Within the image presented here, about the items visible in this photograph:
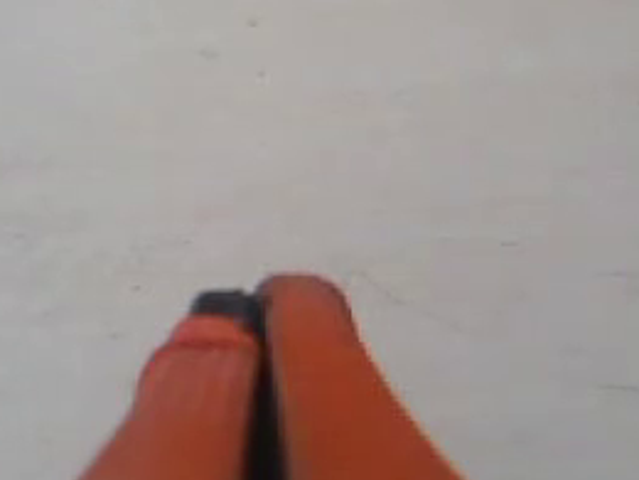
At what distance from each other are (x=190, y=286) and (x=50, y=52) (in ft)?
0.59

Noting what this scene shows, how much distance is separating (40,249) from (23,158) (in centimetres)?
5.8

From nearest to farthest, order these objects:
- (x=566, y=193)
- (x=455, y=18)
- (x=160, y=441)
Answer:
1. (x=160, y=441)
2. (x=566, y=193)
3. (x=455, y=18)

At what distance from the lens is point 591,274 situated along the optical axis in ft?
1.22

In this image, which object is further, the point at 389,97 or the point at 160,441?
the point at 389,97

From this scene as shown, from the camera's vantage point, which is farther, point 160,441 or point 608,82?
point 608,82

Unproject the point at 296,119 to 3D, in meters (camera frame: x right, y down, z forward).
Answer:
(-0.009, -0.045, 0.455)

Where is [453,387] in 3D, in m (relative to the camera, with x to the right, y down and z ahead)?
(0.037, 0.040, 0.351)

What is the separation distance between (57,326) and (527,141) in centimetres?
16.9

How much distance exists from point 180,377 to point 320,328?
1.5cm

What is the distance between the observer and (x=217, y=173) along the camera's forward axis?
0.44 meters

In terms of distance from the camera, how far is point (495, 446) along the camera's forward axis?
1.098 feet

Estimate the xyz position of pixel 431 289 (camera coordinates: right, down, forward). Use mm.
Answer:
(34, 15, 379)

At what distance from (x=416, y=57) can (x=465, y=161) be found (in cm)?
6.8

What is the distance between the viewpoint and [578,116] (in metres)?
0.42

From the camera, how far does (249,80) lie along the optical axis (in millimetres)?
480

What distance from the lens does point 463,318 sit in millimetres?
368

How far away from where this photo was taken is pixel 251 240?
410mm

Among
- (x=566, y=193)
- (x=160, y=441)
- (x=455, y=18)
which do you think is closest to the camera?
(x=160, y=441)

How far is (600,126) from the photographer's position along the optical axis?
418 millimetres

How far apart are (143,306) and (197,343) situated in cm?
29.7

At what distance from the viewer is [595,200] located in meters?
0.39
